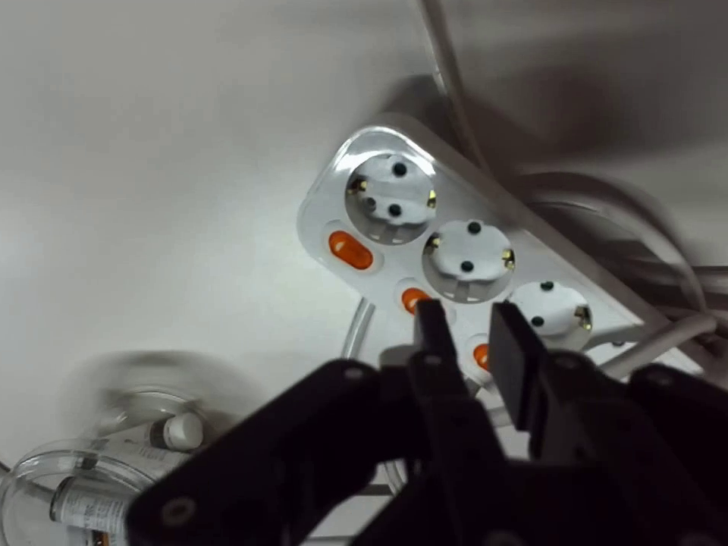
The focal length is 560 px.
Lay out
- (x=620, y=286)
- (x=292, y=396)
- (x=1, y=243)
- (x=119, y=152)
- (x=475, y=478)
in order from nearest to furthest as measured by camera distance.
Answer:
(x=475, y=478)
(x=292, y=396)
(x=620, y=286)
(x=119, y=152)
(x=1, y=243)

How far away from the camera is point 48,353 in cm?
34.9

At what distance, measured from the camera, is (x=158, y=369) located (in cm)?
34.2

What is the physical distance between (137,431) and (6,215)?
0.484 feet

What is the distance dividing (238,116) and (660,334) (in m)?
0.219

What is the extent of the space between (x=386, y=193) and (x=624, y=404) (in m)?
0.164

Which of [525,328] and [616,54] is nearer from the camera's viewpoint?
[525,328]

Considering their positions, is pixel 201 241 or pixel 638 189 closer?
pixel 638 189

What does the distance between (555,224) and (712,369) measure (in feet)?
0.305

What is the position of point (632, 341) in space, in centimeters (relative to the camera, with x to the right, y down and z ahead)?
(11.1, 2.8, 23.0)

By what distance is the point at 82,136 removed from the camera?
29.9 centimetres

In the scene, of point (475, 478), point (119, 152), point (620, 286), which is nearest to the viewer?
point (475, 478)

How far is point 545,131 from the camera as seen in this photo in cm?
26.8

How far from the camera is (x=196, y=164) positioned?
29.6cm

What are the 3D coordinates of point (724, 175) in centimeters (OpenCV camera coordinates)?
(17.0, -4.6, 26.2)

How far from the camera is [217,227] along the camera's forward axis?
1.005 feet

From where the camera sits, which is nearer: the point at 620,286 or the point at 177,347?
the point at 620,286

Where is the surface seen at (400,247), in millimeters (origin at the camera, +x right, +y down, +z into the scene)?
(16, -11, 249)

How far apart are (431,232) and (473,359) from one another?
6.4 centimetres

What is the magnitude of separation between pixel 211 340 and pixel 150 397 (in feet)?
0.197

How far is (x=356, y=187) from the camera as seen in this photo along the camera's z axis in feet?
0.824

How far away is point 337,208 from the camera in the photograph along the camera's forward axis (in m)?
0.248

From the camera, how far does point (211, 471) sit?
90mm
